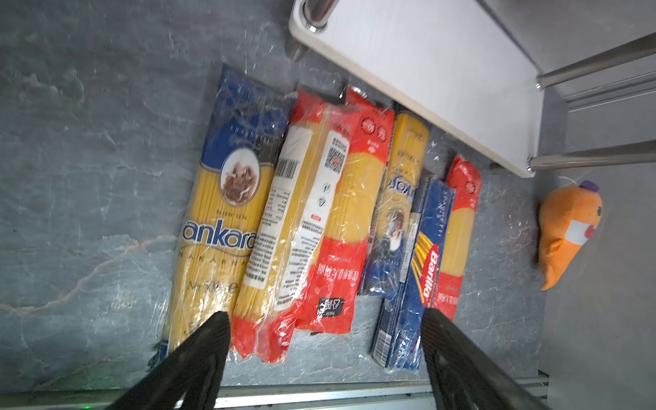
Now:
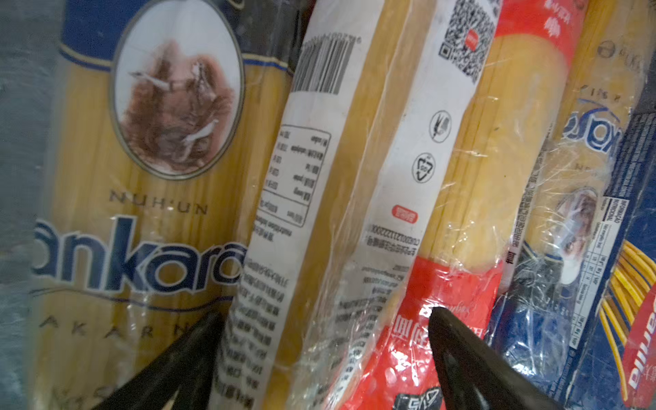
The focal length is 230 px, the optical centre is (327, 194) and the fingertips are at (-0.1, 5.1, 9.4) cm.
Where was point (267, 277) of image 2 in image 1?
[268, 237]
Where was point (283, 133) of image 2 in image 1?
[273, 190]
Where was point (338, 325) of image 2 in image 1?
[292, 257]
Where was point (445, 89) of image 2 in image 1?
[327, 176]
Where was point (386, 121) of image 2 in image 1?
[307, 187]
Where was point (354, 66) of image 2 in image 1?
[297, 170]
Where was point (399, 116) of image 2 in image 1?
[312, 185]
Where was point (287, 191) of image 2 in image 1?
[275, 209]
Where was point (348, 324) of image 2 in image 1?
[296, 258]
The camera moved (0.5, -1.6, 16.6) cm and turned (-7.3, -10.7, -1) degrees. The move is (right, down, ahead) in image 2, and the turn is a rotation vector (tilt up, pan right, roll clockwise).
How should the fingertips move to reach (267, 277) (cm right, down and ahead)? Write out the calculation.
In image 1: (268, 237)
Lens distortion: small
Without the rotation = (268, 237) rotated by (7.3, 10.7, 1) degrees = (312, 206)
Disparity in y = 206 - 277 = -71 px
Pixels from centre = 206 - 194 = 12 px
Depth = (focal length * move down - pixels from centre * move ahead) / disparity = (230 * (-1.6) - 12 * 16.6) / (-71) = (-368 - 199.2) / (-71) = -567.2 / (-71) = 8.0 cm
Right of the camera ≈ -2.1 cm
Down from the camera ≈ 2.7 cm
From the fingertips = (right, down, depth) - fingertips = (-2.1, 2.7, 8.0) - (-0.1, 5.1, 9.4) = (-2.0, -2.4, -1.4) cm
Between the fingers? no
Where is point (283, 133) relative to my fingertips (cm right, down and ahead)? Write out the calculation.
In image 1: (273, 190)
Lens distortion: small
Without the rotation = (273, 190) rotated by (7.3, 10.7, 1) degrees = (317, 160)
Disparity in x = 317 - 283 = 34 px
Pixels from centre = 317 - 327 = -10 px
Depth = (focal length * move right - pixels from centre * move ahead) / disparity = (230 * 0.5 - (-10) * 16.6) / 34 = (115 - (-166)) / 34 = 281 / 34 = 8.3 cm
Right of the camera ≈ -1.6 cm
Down from the camera ≈ -2.0 cm
From the fingertips = (right, down, depth) - fingertips = (-1.6, -2.0, 8.3) - (-0.1, 5.1, 9.4) = (-1.5, -7.1, -1.1) cm
Between the fingers? no
